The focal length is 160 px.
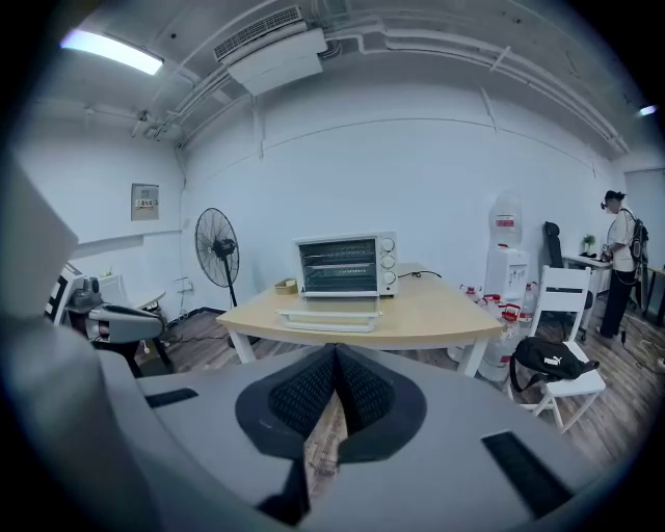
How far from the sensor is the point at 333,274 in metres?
0.69

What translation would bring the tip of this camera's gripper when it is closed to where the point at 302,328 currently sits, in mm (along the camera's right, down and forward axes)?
(-91, 140, 357)

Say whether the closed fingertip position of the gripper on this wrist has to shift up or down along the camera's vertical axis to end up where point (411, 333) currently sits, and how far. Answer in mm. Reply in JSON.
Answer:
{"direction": "down", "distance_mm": 127}

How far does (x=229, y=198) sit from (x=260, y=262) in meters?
0.94

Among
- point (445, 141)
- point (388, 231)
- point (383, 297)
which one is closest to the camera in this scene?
point (388, 231)

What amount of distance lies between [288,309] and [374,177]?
1.32 metres

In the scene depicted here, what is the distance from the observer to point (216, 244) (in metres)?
1.31

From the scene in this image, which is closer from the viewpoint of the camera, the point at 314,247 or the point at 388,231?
the point at 388,231

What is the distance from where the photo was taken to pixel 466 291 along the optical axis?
3.961ft

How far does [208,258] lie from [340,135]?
5.815 feet

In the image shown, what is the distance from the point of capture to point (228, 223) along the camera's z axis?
4.302 feet

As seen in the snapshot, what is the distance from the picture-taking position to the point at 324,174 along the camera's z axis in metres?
1.39

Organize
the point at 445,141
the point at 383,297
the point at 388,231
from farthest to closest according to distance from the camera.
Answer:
the point at 445,141, the point at 383,297, the point at 388,231

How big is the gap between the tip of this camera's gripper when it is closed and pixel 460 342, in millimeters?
462

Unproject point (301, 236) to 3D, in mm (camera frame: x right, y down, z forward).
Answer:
(-330, -308, 1555)

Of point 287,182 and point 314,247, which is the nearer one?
point 314,247

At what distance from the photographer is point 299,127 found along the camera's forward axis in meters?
1.34

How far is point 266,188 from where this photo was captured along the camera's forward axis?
61.10 inches

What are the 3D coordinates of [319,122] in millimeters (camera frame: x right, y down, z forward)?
(-155, -1514, 1292)

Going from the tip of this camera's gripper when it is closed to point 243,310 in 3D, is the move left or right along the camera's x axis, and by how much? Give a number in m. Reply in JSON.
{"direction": "left", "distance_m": 0.390}

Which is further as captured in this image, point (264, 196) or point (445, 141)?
point (264, 196)

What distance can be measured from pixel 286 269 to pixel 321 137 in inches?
56.66

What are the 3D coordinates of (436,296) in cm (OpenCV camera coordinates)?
(42.2, 12.4, 57.4)

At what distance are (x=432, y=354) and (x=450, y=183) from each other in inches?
60.92

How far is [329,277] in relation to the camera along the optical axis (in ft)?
2.26

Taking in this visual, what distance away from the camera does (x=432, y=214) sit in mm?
1231

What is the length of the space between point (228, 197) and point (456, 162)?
8.459 ft
